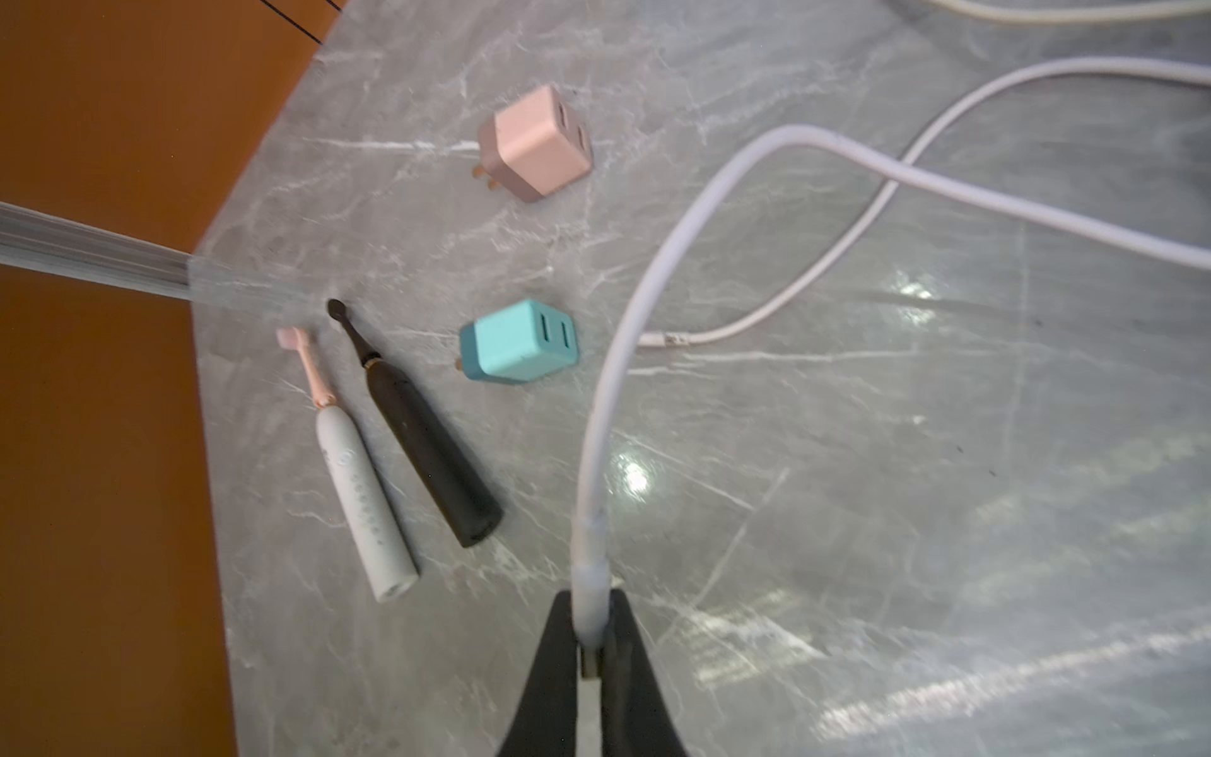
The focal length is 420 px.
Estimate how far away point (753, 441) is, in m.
0.175
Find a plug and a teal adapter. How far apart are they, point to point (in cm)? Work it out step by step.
Plug: at (536, 153), depth: about 20.7 cm
Teal adapter: at (519, 342), depth: about 19.1 cm
Gap across the image: about 8.7 cm
Depth gap = 20.7 - 19.1 = 1.6 cm
Total distance = sqrt(gap across the image^2 + depth gap^2) = sqrt(8.7^2 + 1.6^2) = 8.8 cm
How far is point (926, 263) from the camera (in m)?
0.152
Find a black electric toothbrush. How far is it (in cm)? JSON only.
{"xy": [464, 500], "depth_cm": 22.8}
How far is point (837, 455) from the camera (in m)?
0.159
